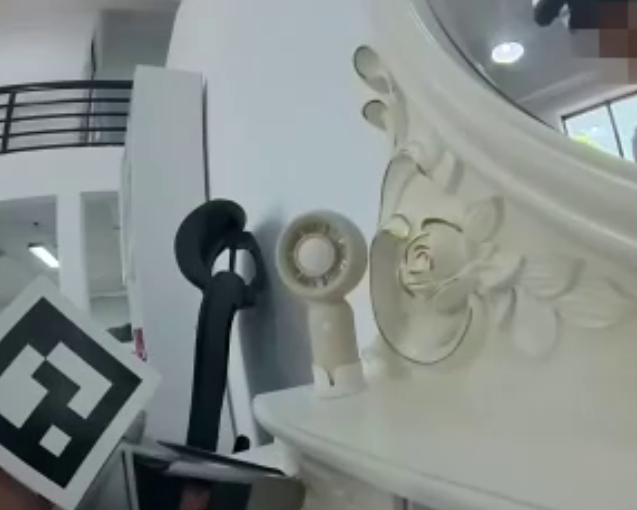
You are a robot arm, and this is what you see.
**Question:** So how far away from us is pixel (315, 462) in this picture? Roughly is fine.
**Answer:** roughly 18 centimeters

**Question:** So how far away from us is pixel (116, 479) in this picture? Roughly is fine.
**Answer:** roughly 10 centimeters

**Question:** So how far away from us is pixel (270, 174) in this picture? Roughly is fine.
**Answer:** roughly 67 centimeters

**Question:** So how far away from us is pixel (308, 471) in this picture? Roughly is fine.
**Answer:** roughly 18 centimeters

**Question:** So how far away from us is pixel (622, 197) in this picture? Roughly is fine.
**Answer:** roughly 14 centimeters

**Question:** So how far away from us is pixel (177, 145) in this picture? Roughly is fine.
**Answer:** roughly 118 centimeters

